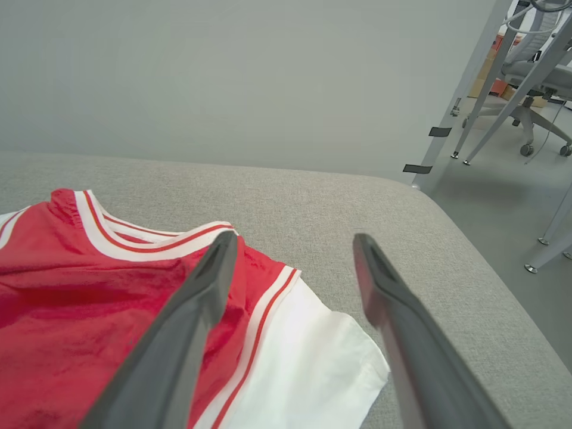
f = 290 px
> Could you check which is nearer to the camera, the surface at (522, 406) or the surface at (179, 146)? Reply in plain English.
Looks like the surface at (522, 406).
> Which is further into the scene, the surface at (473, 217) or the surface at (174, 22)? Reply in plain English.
My answer is the surface at (473, 217).
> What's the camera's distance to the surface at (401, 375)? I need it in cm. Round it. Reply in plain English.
7 cm, roughly.
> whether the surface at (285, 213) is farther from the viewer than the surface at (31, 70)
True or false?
false
